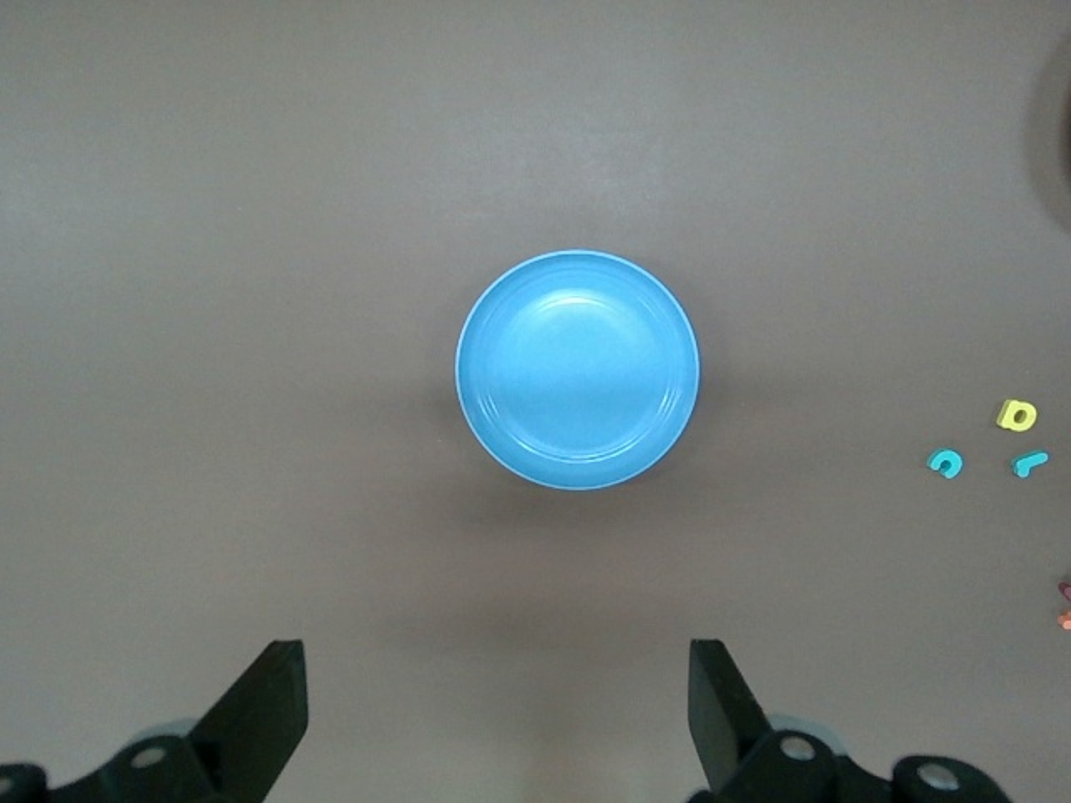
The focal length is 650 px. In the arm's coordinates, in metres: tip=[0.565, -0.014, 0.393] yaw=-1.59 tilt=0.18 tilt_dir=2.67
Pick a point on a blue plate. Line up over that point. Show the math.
Blue plate: at (578, 355)
Spot straight below the gripper: (565, 366)
Gap right in the picture ≈ 0.011 m
Gap up in the picture ≈ 0.009 m
Picture right, in the arm's axes = (cos(yaw), sin(yaw)) = (cos(-1.59), sin(-1.59)) = (-0.019, -1.000)
Picture up, in the arm's axes = (-sin(yaw), cos(yaw)) = (1.000, -0.019)
Move = gap right × picture right + gap up × picture up = 0.011 × (-0.019, -1.000) + 0.009 × (1.000, -0.019) = (0.009, -0.011) m
New position = tip + move = (0.565, -0.014) + (0.009, -0.011) = (0.574, -0.025) m
Distance to move = √(0.009² + (-0.011)²) = 0.014 m
Lined up before the move (within 0.02 m)? 0.014 < 0.02, so yes
